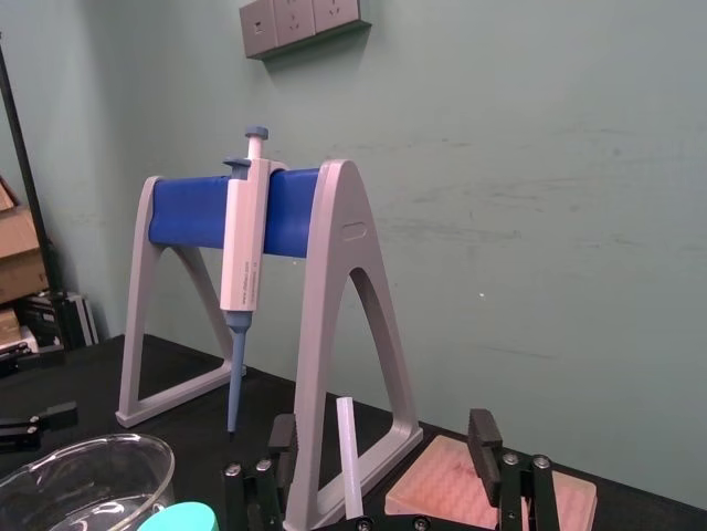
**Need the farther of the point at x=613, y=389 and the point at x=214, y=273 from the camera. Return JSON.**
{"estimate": "point at x=214, y=273"}

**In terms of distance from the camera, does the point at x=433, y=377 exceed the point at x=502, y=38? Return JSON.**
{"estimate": true}

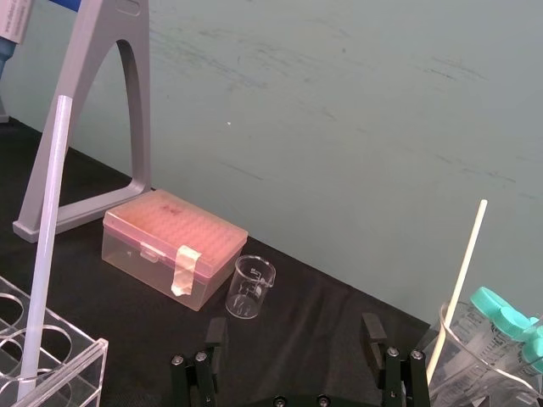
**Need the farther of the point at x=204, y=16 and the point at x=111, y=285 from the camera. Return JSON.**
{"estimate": "point at x=204, y=16"}

